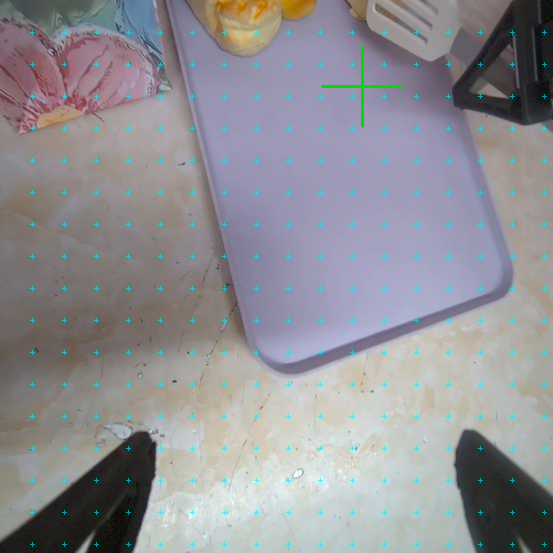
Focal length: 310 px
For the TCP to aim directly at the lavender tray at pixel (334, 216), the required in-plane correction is 1.2 in to the right and 0.3 in up.
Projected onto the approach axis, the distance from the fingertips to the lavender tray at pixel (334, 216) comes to 7.9 in.
